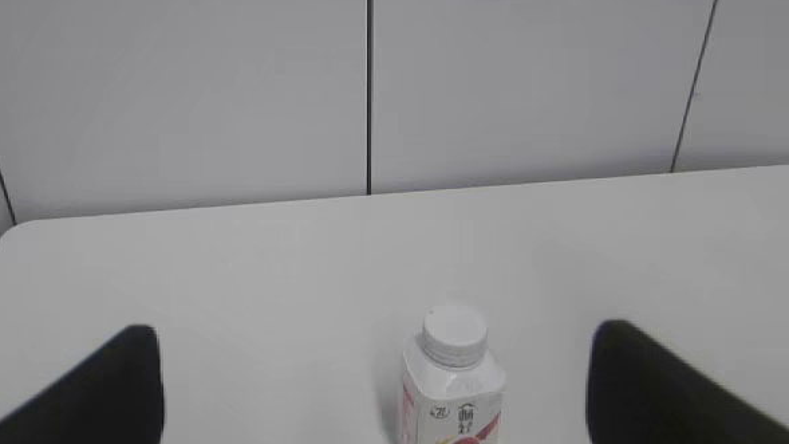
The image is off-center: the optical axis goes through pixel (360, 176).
Q1. Relative to the point where the closed fingertips meet, find the position of the bottle along the camera axes x forward, y left, z up. Give the answer in centimeters.
A1. [23.5, -4.6, -8.5]

